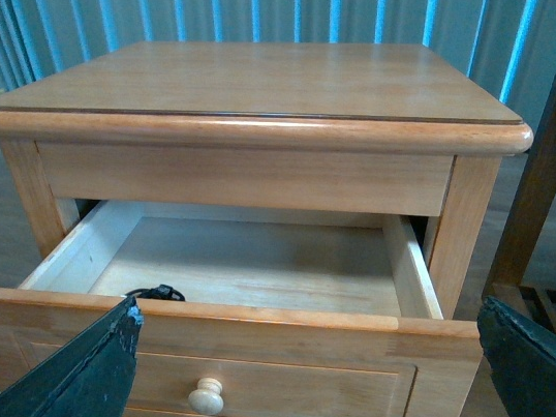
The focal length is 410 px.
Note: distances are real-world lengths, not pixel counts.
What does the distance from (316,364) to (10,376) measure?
0.245m

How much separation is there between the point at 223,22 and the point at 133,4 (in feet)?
1.168

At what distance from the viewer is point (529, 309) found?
2.559ft

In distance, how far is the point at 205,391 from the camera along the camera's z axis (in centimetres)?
28.6

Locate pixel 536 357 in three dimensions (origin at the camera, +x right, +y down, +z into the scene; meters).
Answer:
(0.051, 0.029, 0.081)

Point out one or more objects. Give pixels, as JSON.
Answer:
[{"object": "honey-coloured cabinet", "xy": [247, 85]}]

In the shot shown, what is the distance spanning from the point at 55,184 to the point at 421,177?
336 millimetres

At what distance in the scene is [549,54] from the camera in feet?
4.686

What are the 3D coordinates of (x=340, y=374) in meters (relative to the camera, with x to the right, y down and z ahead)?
(0.043, 0.114, 0.282)

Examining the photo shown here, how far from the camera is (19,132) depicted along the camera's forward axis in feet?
1.141

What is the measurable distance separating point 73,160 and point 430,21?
4.641ft

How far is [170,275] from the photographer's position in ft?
1.510

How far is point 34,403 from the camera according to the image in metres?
0.063

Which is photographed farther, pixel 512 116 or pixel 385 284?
pixel 385 284

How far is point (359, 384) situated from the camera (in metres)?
0.287

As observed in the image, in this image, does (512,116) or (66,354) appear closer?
(66,354)

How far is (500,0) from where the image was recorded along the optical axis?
1.381 metres

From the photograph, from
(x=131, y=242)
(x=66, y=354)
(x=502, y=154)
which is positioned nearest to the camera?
(x=66, y=354)
